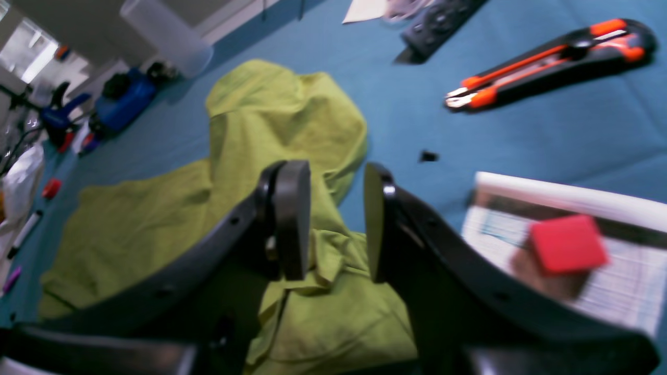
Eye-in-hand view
Measured from the camera, is the spot at pixel (x=181, y=175) farther than the shirt at (x=271, y=114)?
Yes.
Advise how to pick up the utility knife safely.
Grip the handle, avoiding the blade end.
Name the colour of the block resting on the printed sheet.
Red
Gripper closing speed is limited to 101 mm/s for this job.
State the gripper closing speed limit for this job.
101 mm/s
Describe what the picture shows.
A gripper's two dark jaws point at a crumpled green garment on a blue surface, with a utility knife, a red block on a printed sheet and assorted other items around it.
What's the camera's distance to the spot at pixel (x=528, y=107)?
About 0.241 m.
